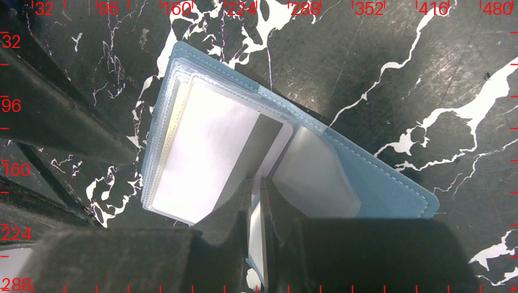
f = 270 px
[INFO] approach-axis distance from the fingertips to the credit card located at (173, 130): 18 mm.
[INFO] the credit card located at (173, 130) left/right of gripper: Left.
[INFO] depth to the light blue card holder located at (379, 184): 132 mm.
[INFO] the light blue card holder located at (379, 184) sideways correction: Right by 67 mm.
